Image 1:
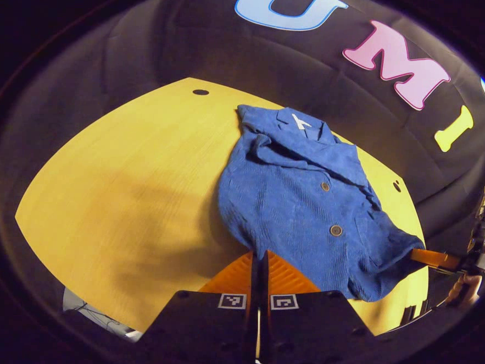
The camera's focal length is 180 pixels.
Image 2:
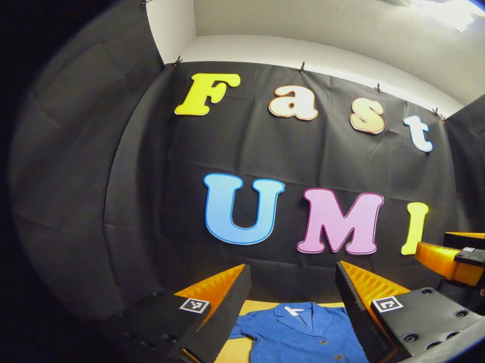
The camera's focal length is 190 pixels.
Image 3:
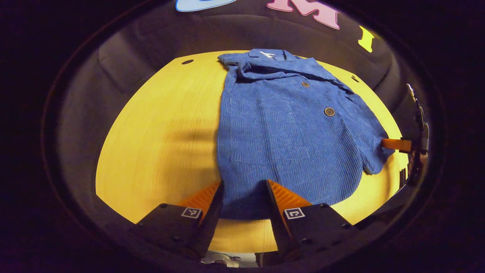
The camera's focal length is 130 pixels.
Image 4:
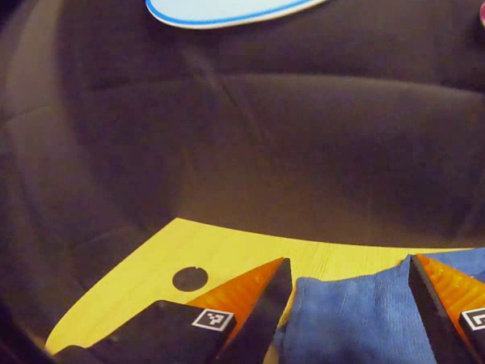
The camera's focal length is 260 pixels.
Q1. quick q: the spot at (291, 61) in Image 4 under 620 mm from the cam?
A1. Yes.

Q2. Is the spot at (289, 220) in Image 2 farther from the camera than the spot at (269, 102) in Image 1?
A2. Yes.

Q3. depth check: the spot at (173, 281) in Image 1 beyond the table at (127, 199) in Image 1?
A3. No.

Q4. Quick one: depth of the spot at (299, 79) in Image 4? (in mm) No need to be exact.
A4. 258 mm.

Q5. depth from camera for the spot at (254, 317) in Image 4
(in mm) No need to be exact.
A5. 91 mm.

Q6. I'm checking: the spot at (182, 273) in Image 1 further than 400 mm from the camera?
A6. No.

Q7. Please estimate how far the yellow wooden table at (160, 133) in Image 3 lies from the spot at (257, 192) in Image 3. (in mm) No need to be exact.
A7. 182 mm.

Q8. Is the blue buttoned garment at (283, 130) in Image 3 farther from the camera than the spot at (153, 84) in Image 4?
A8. No.

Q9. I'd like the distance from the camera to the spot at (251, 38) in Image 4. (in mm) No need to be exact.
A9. 251 mm.

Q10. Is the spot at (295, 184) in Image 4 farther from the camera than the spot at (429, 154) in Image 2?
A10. No.

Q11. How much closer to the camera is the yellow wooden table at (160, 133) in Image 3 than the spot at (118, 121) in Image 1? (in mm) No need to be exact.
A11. 114 mm.

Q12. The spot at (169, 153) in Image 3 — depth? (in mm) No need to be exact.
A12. 157 mm.

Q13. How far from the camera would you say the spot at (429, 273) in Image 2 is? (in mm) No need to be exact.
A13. 460 mm.

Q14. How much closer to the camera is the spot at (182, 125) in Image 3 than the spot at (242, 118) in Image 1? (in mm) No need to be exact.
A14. 201 mm.

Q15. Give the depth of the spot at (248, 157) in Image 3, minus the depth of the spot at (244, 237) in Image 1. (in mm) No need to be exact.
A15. -26 mm.

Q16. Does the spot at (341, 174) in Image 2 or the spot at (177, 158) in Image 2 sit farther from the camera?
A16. The spot at (177, 158) in Image 2.

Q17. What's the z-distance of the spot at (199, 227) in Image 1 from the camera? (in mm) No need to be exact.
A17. 199 mm.

